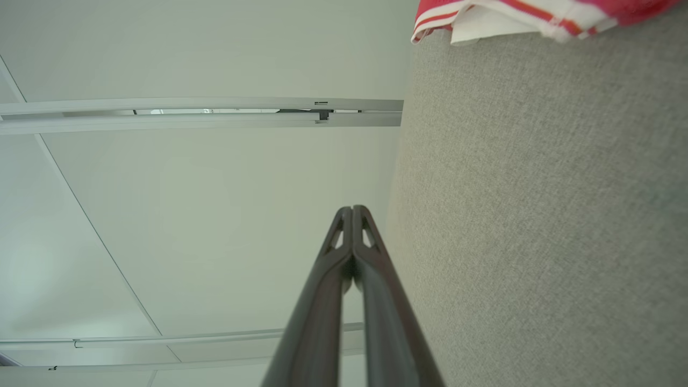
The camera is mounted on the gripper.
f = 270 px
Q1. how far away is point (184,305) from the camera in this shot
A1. 101.2 centimetres

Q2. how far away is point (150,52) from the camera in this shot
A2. 60.7 centimetres

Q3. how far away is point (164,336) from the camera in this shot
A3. 110.7 centimetres

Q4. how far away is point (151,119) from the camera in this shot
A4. 66.5 centimetres

